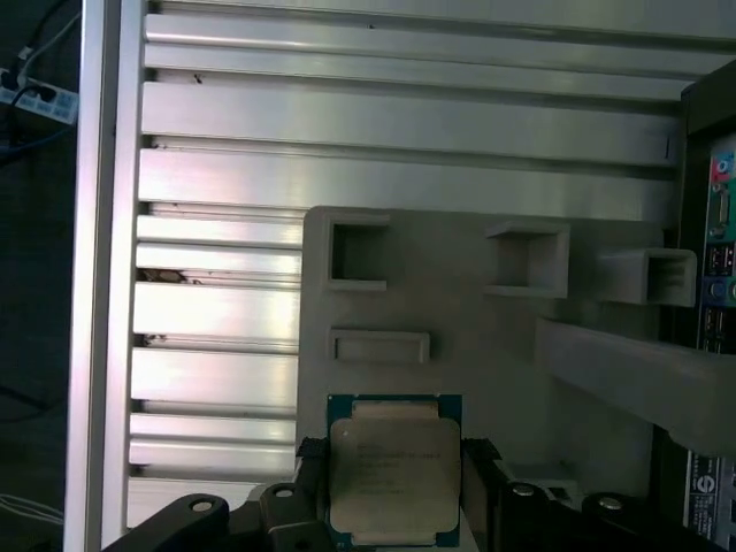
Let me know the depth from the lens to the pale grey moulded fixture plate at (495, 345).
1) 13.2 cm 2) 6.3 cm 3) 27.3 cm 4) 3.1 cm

3

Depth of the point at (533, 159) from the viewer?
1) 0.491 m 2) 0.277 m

2

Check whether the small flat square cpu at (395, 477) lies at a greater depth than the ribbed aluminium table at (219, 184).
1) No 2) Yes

1

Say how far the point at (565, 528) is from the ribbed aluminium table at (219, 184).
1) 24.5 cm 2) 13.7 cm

1

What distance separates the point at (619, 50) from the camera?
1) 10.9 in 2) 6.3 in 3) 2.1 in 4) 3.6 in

1

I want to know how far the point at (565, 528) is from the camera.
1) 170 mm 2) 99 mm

2

